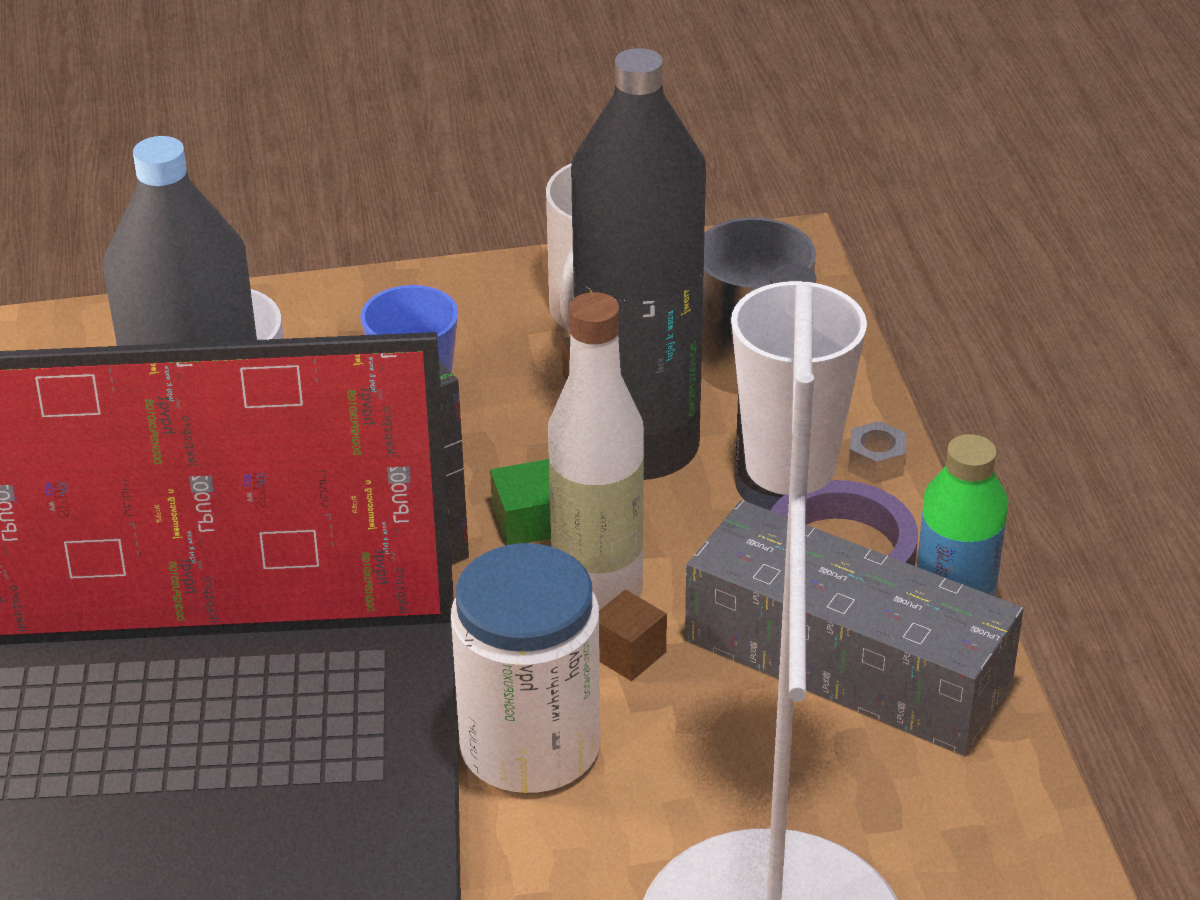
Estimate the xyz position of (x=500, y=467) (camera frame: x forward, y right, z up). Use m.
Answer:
(1.633, -0.068, -0.012)

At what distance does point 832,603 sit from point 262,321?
0.484 m

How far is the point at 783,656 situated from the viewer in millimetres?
1208

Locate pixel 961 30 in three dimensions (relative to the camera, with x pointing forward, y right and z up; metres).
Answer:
(3.632, 0.549, 0.637)

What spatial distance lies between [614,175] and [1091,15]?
232.0 centimetres

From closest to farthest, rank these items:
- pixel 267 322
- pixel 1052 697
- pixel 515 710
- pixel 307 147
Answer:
pixel 515 710 < pixel 267 322 < pixel 1052 697 < pixel 307 147

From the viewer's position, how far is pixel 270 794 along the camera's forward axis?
4.707 ft

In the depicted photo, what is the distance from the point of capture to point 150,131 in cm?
343.5

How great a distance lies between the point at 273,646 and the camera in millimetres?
1531

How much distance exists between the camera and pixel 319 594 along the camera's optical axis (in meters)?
1.526

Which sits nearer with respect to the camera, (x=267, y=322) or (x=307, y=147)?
(x=267, y=322)

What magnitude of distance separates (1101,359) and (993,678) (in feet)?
5.290

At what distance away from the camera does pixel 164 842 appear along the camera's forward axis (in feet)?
4.615

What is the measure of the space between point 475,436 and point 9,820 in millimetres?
452

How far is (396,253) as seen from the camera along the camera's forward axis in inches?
125.91

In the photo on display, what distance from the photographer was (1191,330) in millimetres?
3053

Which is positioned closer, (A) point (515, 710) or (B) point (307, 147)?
(A) point (515, 710)
